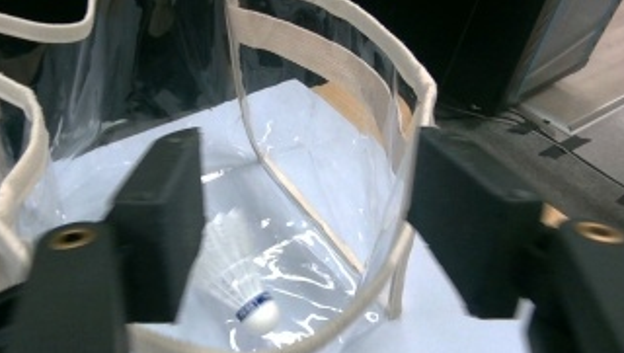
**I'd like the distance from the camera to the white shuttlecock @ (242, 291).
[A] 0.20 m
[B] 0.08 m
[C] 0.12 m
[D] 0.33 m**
[D] 0.33 m

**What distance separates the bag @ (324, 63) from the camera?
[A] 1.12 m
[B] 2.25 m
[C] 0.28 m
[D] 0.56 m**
[C] 0.28 m

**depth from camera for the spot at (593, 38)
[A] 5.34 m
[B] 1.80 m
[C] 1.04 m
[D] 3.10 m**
[B] 1.80 m

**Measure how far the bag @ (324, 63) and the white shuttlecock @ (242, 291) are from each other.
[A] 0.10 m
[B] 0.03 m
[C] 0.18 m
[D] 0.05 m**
[C] 0.18 m

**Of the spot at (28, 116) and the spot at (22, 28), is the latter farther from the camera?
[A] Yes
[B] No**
[A] Yes

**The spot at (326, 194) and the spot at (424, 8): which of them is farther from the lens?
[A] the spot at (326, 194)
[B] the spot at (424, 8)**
[B] the spot at (424, 8)

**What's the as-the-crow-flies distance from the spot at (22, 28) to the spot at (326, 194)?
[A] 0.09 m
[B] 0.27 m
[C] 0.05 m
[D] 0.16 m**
[B] 0.27 m

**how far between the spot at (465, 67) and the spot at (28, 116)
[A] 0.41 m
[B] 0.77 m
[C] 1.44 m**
[C] 1.44 m

